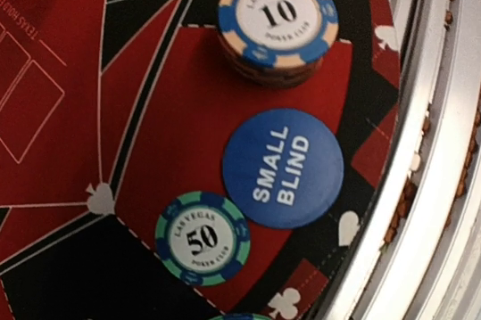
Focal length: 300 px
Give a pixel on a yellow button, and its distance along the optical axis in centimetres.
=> can't see any yellow button
